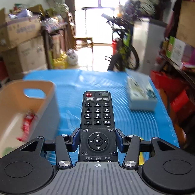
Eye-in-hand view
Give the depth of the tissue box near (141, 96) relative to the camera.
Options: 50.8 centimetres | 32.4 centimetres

32.4 centimetres

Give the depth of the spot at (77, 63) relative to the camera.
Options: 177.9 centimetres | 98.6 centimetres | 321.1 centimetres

177.9 centimetres

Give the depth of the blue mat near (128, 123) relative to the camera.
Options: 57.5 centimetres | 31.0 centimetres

31.0 centimetres

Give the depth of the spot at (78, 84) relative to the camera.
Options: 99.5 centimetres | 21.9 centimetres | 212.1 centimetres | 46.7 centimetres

46.7 centimetres

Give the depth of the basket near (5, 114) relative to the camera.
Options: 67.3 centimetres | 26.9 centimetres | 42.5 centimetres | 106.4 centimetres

26.9 centimetres

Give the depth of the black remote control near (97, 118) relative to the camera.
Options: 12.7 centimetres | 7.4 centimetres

12.7 centimetres

